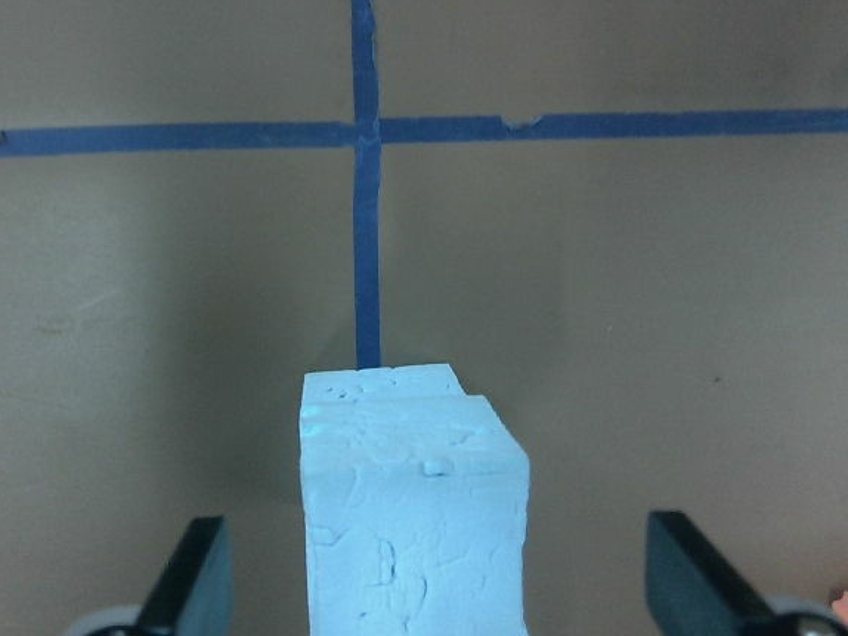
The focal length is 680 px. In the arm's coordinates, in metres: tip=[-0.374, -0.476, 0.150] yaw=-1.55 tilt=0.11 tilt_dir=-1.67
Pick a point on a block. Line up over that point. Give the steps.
Block: pixel (412, 469)
Spot straight below the gripper: (397, 439)
Gap right in the image ≈ 0.004 m
Gap up in the image ≈ -0.005 m
Image right, in the arm's axes = (cos(yaw), sin(yaw)) = (cos(-1.55), sin(-1.55)) = (0.021, -1.000)
Image up, in the arm's axes = (-sin(yaw), cos(yaw)) = (1.000, 0.021)
Move = gap right × image right + gap up × image up = 0.004 × (0.021, -1.000) + (-0.005) × (1.000, 0.021) = (-0.005, -0.004) m
New position = tip + move = (-0.374, -0.476) + (-0.005, -0.004) = (-0.379, -0.480) m
Length of the move = √((-0.005)² + (-0.004)²) = 0.006 m
Lined up before the move (within 0.02 m)? 0.006 < 0.02, so yes
